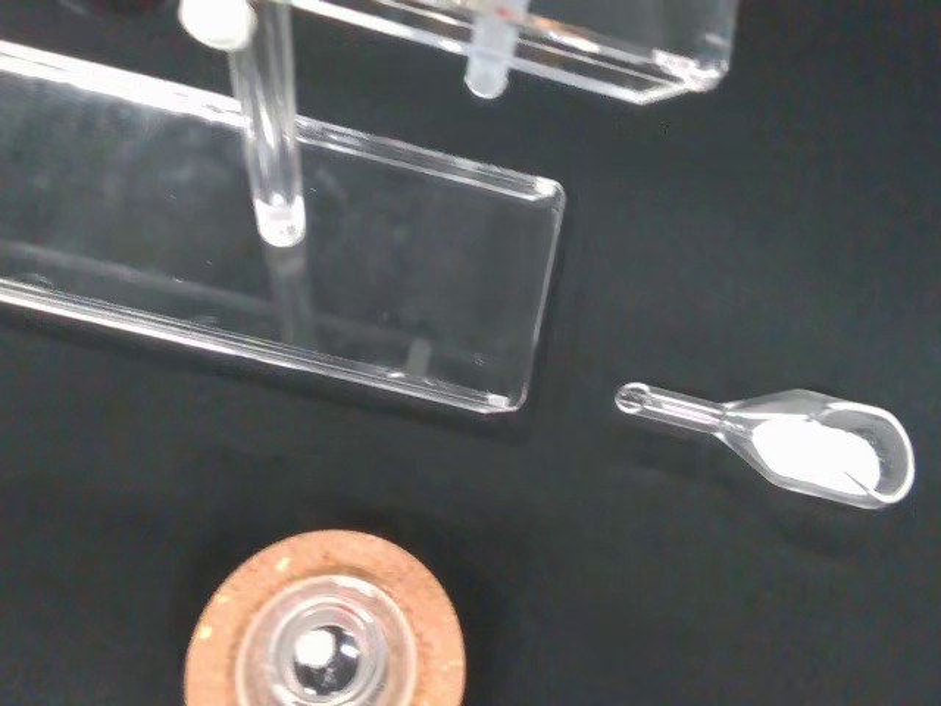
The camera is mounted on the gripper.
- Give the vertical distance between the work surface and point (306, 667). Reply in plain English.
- Its height is 2.4 centimetres.
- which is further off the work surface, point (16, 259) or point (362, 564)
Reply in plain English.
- It's point (362, 564).
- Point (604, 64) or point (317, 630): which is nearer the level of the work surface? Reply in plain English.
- Point (317, 630) is lower.
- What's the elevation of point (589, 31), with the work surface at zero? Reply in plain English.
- It's 17.3 centimetres up.
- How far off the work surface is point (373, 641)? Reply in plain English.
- Its height is 2.7 centimetres.
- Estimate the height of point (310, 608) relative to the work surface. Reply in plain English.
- It's 2.6 centimetres up.
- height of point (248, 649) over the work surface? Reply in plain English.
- Its height is 2.6 centimetres.
